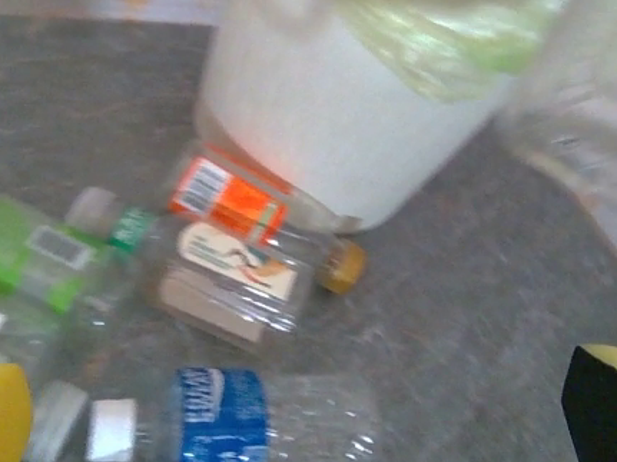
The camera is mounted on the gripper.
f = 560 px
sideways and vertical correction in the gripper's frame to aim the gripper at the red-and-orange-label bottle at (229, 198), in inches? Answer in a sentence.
To line the gripper up with the red-and-orange-label bottle at (229, 198) in its own frame, it should move 1.8 in to the left and 4.7 in down.
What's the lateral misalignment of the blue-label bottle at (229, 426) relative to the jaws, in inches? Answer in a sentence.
The left-right offset of the blue-label bottle at (229, 426) with respect to the end effector is 1.3 in to the left.
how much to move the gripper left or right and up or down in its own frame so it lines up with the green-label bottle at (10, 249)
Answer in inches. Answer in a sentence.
To line the gripper up with the green-label bottle at (10, 249) in its own frame, it should move 6.2 in to the left and 4.1 in down.
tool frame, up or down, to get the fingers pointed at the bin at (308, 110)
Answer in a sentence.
In gripper coordinates, the vertical direction toward the bin at (308, 110) is down.
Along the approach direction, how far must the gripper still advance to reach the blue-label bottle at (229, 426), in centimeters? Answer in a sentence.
Looking down the gripper's axis, the fingertips are behind the blue-label bottle at (229, 426) by 13.4 cm.
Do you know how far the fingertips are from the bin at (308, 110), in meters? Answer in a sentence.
The straight-line distance between the gripper tips and the bin at (308, 110) is 0.300 m.
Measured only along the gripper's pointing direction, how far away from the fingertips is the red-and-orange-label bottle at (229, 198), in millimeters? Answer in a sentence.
Projected onto the approach axis, the distance from the fingertips to the red-and-orange-label bottle at (229, 198) comes to 281 mm.
